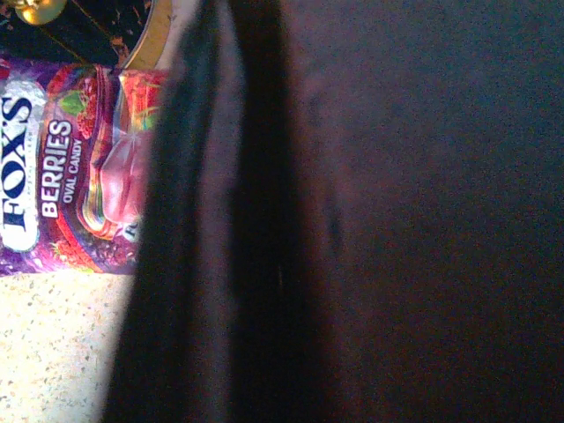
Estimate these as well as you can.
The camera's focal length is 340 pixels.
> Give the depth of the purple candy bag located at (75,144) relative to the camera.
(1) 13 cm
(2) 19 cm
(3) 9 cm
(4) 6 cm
2
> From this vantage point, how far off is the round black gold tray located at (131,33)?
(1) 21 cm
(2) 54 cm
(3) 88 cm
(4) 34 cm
1
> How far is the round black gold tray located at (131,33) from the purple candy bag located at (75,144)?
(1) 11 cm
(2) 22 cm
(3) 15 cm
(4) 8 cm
4
